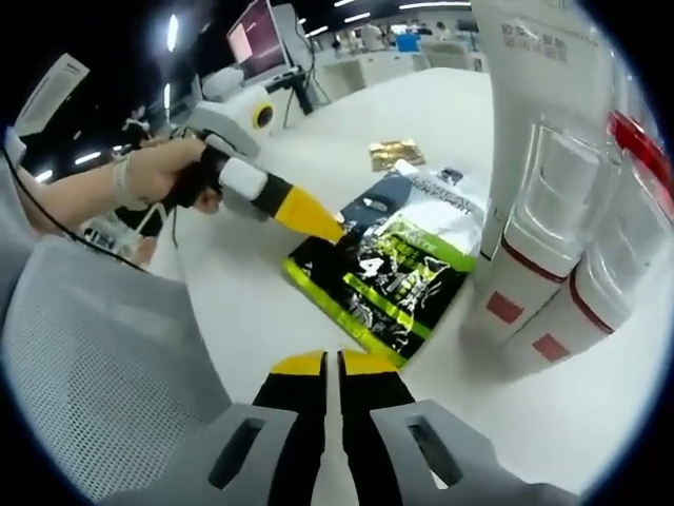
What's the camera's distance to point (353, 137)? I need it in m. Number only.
0.317
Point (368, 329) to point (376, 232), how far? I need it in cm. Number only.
8.0
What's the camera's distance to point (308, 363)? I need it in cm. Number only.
9.1
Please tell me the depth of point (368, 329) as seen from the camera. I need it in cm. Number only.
13.3
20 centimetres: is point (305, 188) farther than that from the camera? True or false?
True
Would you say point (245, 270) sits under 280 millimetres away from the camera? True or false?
True
